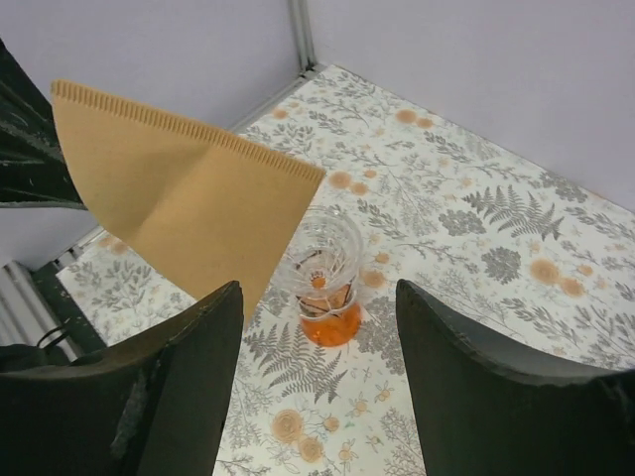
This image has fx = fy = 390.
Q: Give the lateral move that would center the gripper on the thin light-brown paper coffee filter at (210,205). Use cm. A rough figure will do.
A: 5 centimeters left, more or less.
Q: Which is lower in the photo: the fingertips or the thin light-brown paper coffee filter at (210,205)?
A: In the photo, the fingertips appear lower than the thin light-brown paper coffee filter at (210,205).
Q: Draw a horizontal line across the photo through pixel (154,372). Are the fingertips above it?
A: Yes.
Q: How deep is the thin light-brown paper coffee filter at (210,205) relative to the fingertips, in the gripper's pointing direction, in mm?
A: Something like 51 millimeters.
